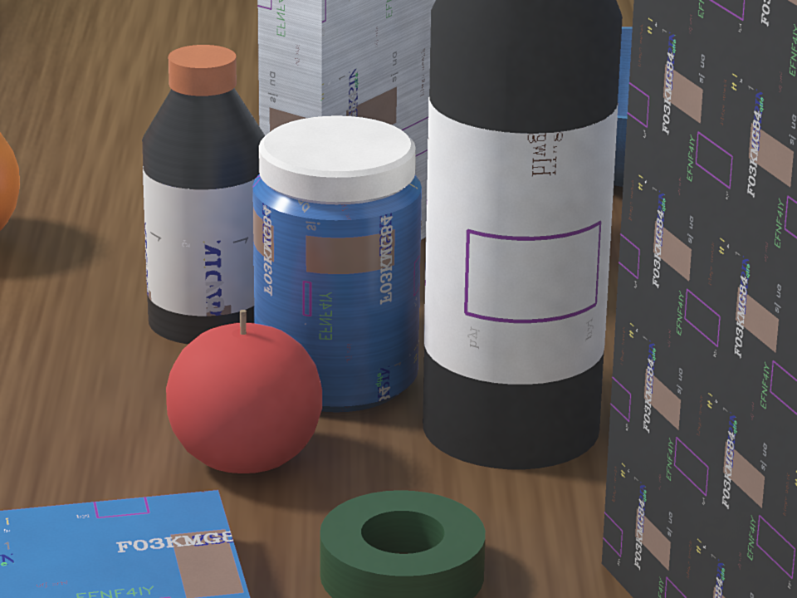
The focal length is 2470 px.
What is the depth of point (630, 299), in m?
0.900
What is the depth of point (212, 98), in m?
1.091
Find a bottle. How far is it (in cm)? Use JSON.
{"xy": [200, 198], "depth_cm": 109.5}
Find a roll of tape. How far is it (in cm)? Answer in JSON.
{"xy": [403, 527], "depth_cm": 96.1}
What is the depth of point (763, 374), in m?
0.816
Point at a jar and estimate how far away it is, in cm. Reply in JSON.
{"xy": [341, 252], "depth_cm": 103.1}
